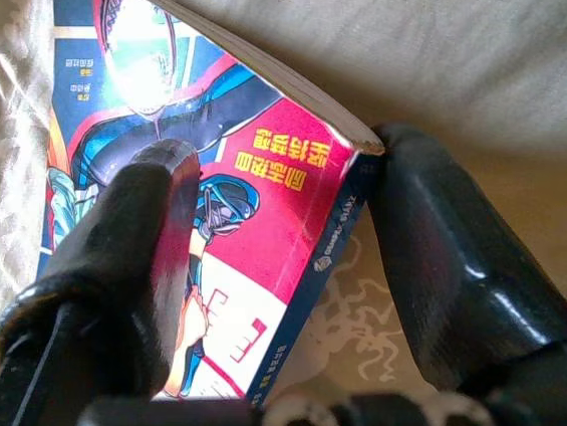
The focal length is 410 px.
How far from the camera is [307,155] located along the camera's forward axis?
0.096m

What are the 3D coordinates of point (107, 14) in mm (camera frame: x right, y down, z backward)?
(-66, -75, -148)

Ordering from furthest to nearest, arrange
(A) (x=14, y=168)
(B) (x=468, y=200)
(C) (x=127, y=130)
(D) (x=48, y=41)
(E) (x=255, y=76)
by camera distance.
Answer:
(A) (x=14, y=168) → (D) (x=48, y=41) → (C) (x=127, y=130) → (E) (x=255, y=76) → (B) (x=468, y=200)

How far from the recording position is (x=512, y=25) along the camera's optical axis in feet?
0.284

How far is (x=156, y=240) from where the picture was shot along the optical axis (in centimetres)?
6.0

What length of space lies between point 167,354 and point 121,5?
130mm

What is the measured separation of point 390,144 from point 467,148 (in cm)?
2.2

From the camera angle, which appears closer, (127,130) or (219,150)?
(219,150)

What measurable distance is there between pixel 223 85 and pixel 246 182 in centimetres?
3.1

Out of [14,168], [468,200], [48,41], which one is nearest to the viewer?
[468,200]

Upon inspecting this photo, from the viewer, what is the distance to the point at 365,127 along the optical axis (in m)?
0.099

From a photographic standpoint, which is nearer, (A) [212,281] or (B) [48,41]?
(A) [212,281]

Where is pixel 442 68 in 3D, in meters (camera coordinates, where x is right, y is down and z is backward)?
(0.038, -0.034, -0.096)

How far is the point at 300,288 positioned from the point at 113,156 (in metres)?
0.099

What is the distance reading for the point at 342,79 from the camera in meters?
0.109

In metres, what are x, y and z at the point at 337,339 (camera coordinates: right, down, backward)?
(0.016, 0.038, -0.123)

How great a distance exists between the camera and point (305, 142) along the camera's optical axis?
97 mm

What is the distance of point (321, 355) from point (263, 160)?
6.4cm

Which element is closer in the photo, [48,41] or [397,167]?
[397,167]

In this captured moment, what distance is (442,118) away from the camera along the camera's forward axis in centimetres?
9.8

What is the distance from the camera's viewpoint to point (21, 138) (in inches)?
7.65

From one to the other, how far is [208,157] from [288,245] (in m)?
0.040

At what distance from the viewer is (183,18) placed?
0.130 meters
